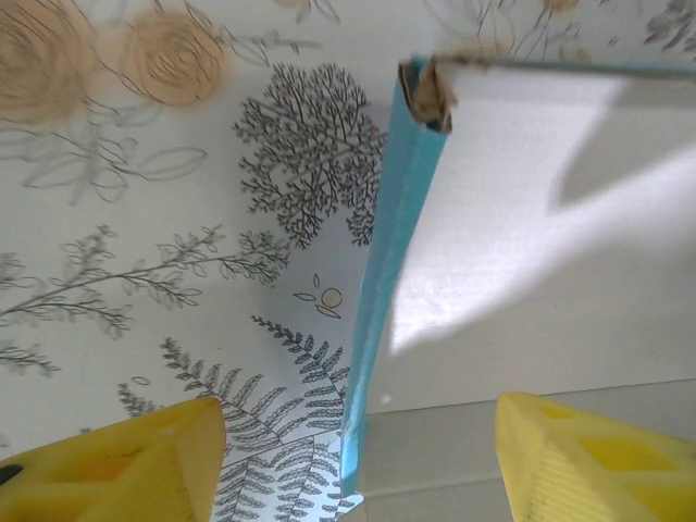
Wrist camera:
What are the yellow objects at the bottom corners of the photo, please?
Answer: They appear to be the yellow fingers of the gripper.
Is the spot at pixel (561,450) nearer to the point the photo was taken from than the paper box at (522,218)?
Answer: yes
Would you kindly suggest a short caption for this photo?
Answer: Gripper above an open cardboard box
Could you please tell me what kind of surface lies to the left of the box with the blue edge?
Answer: A white surface with botanical drawings
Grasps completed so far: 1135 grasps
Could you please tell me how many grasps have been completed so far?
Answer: 1135 grasps
